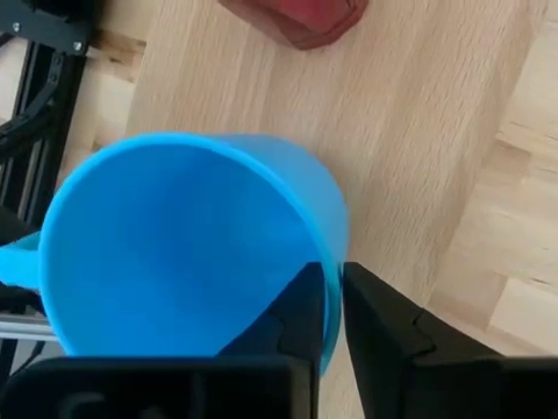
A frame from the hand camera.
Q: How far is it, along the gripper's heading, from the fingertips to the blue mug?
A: 1.1 inches
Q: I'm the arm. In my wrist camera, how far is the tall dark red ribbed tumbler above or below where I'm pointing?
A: up: 2.9 inches
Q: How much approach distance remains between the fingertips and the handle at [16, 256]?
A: 0.7 inches
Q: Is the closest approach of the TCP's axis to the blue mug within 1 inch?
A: no
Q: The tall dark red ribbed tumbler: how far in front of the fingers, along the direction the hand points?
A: 3.1 inches
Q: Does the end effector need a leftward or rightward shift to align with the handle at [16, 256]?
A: left
